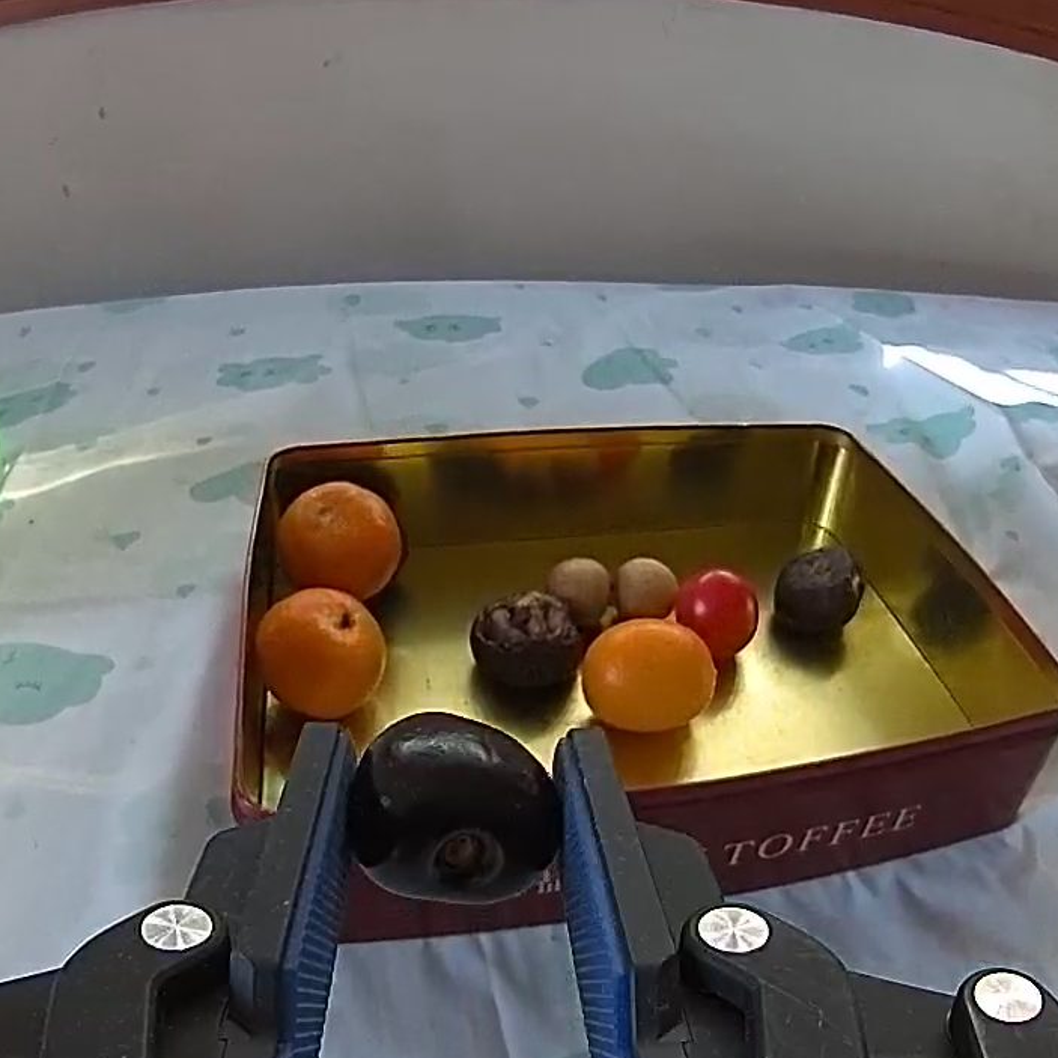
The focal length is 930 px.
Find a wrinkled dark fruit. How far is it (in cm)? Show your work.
Location: (524, 643)
Edge pixels: (473, 653), (581, 631)
Span in the image = sqrt((581 - 473)^2 + (653 - 631)^2) = 110 px
Real span: about 3.5 cm
Depth = focal length * real span / span in the image = 930 * 3.5 / 110 = 29.6 cm
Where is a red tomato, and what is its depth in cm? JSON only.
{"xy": [717, 602], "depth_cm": 30.3}
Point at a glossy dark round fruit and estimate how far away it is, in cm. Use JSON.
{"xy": [449, 811], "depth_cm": 11.1}
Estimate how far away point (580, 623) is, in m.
0.32
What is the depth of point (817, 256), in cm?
75.7
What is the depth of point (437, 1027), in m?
0.20
